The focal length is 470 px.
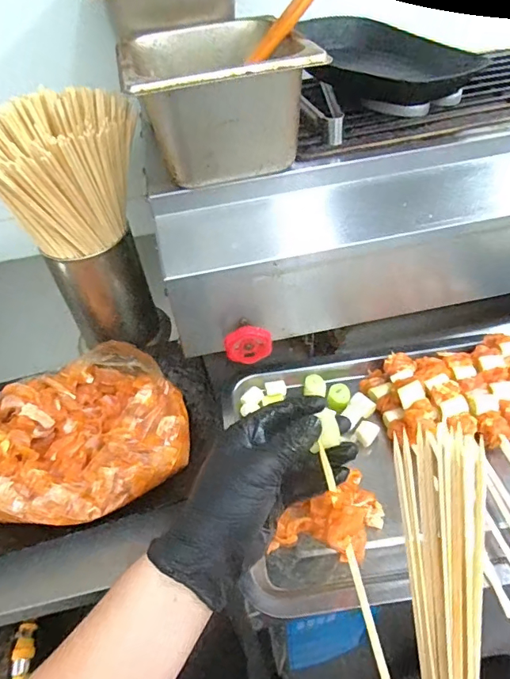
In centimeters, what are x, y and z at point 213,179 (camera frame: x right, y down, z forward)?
(-3.7, -14.3, 41.8)

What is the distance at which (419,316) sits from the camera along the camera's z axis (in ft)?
1.849

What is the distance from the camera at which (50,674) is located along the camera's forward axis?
0.998 feet

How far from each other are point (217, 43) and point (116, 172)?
16.6 centimetres

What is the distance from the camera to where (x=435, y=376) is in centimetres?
47.9

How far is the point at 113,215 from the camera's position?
470 millimetres

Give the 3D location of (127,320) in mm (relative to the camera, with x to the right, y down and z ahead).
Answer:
(-153, -23, 564)

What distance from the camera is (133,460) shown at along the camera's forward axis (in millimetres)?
428

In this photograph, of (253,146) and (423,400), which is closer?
(253,146)

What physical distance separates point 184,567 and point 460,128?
47.1cm

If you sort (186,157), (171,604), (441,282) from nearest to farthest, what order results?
(171,604)
(186,157)
(441,282)

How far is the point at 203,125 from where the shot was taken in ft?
1.254

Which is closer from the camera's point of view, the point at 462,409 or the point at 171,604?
the point at 171,604

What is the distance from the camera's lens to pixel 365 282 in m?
0.578

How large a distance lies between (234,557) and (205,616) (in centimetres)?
5.2

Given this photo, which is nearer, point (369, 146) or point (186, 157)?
point (186, 157)

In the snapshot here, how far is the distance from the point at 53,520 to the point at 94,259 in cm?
25.5

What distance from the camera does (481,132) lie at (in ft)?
1.546

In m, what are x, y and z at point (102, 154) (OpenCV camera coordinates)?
(-0.134, -0.162, 0.411)

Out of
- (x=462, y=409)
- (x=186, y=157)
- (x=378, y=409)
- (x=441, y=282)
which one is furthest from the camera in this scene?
(x=441, y=282)

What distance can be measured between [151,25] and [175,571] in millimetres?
495

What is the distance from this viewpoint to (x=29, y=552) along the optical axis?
41.9cm

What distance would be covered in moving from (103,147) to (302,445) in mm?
302
